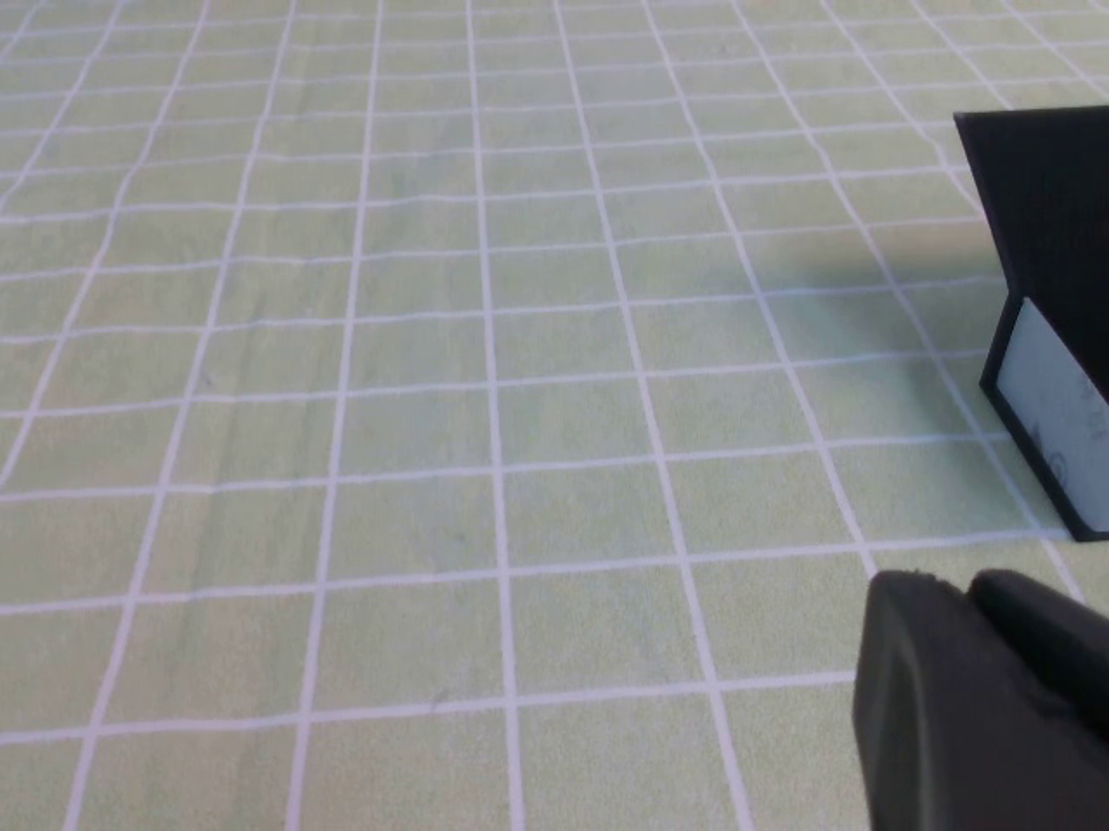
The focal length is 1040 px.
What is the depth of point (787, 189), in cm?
44.3
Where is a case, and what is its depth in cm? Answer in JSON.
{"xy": [1054, 260], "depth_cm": 30.4}
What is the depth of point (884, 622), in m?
0.10
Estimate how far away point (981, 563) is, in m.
0.29
